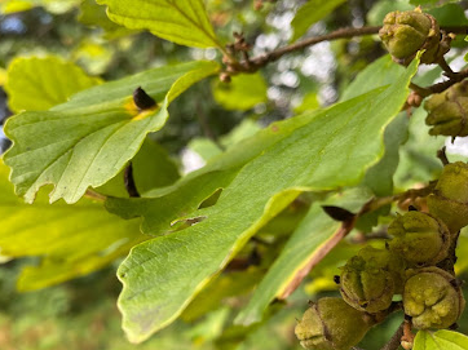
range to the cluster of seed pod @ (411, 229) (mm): 133
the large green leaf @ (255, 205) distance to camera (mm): 122
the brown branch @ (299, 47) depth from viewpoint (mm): 165
